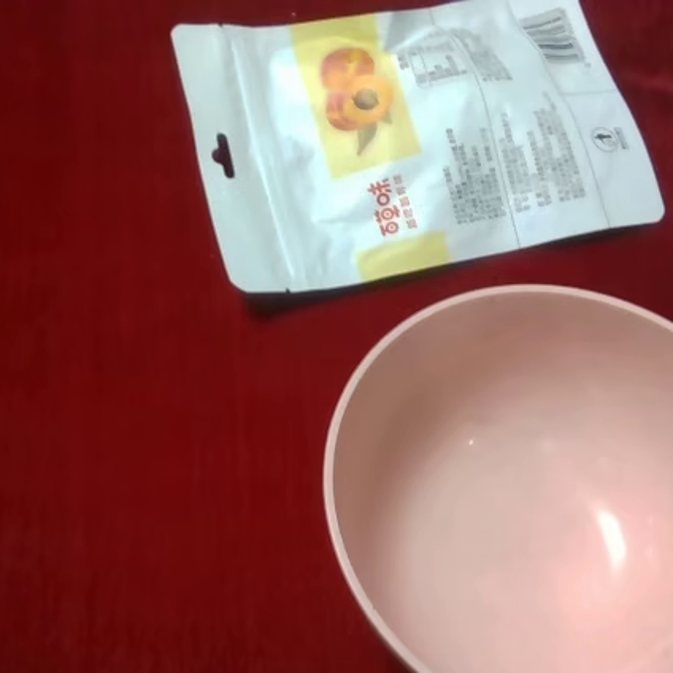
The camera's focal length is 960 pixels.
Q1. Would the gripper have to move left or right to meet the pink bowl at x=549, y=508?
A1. My answer: right.

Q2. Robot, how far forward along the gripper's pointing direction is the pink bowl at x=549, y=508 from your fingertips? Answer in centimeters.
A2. 21.4 centimeters from the fingertips.

